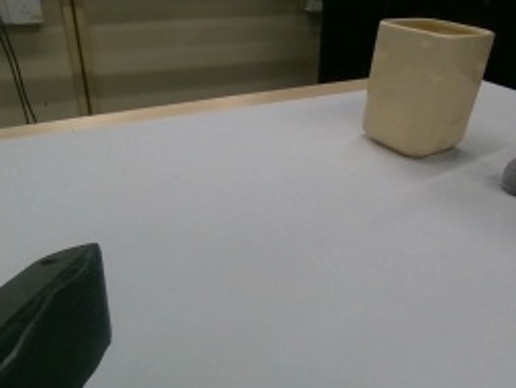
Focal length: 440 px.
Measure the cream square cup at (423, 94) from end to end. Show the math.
Physical size ≈ 13.7 cm
Edge pixels: (411, 157), (438, 20)
Size in pixels = √((438 − 411)² + (157 − 20)²) = 140 px
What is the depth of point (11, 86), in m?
1.28
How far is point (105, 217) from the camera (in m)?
0.30
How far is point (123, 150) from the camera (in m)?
0.39
